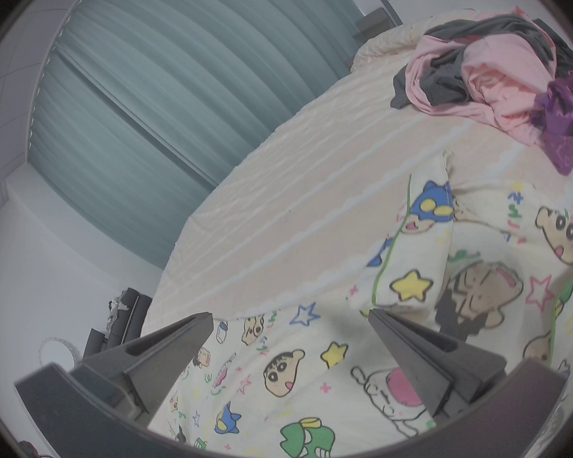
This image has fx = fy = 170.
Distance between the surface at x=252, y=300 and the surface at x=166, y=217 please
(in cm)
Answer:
Looks like 166.1 centimetres.
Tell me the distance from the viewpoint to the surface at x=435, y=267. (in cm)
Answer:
It's 9.1 centimetres away.
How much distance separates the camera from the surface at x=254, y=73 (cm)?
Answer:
Its depth is about 86.5 centimetres.
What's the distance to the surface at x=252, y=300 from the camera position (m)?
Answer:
That's 0.221 metres.
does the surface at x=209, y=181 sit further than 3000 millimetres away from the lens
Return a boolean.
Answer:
False
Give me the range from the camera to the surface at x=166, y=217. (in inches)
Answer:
The surface at x=166, y=217 sits about 57.0 inches away.
